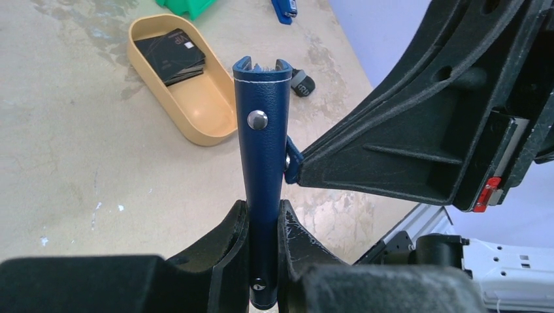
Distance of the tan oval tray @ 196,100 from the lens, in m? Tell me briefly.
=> From the viewpoint of this photo, the tan oval tray @ 196,100 is 0.41 m away.
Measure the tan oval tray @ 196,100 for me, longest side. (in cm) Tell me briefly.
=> Physically, the tan oval tray @ 196,100 is about 19 cm in length.
